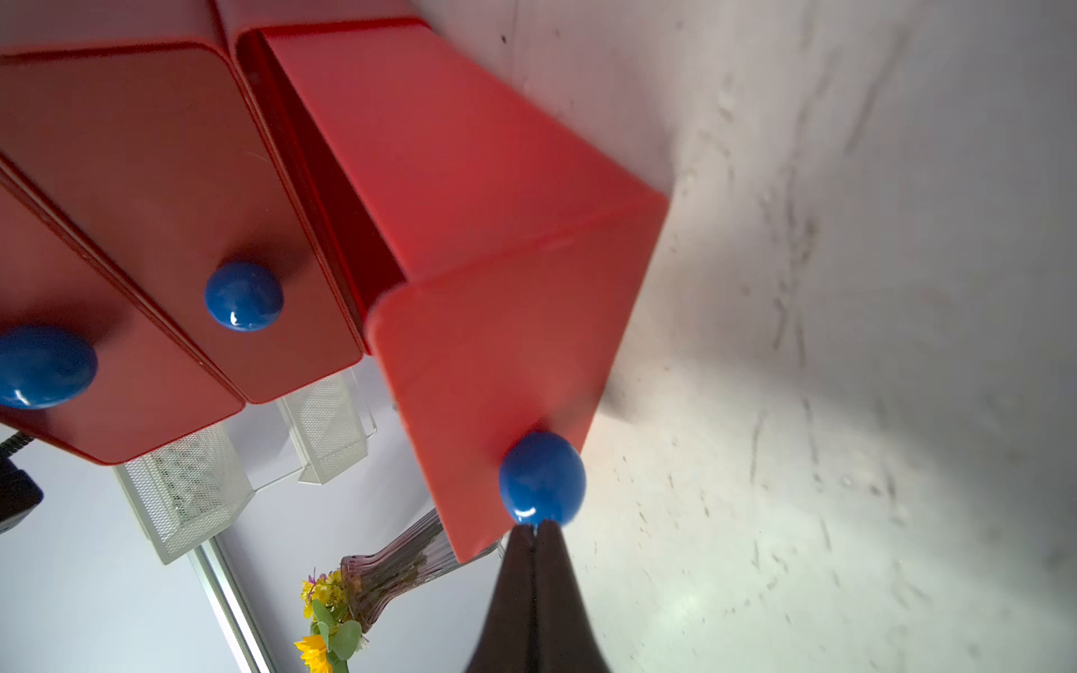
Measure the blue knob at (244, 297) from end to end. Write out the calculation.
Real size ≈ 3.0 cm
Endpoints: (244, 262), (244, 331)
Size in pixels = 331 − 262 = 69 px
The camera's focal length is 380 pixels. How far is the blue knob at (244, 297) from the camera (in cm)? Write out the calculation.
Distance = focal length × real size ÷ size in pixels = 380 × 3.0 ÷ 69 = 16.5 cm
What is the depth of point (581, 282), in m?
0.086
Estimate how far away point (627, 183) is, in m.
0.088
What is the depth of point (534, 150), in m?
0.094
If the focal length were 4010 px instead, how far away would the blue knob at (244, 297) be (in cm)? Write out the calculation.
Distance = focal length × real size ÷ size in pixels = 4010 × 3.0 ÷ 69 = 174.3 cm
